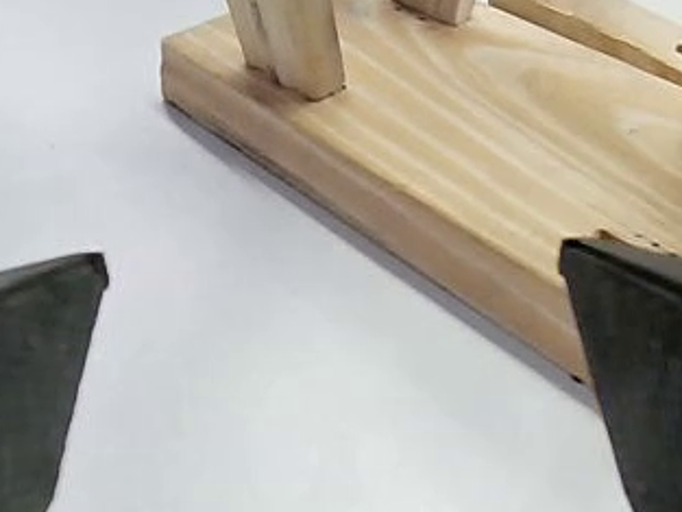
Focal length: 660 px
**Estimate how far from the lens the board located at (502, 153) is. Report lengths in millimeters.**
229 millimeters

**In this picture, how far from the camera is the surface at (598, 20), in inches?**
12.4 inches

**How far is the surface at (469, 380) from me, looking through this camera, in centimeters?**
20.2 centimeters

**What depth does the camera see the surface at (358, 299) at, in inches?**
8.5 inches

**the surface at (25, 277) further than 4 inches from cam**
no

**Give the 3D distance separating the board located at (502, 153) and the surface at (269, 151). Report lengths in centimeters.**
8.3 centimeters

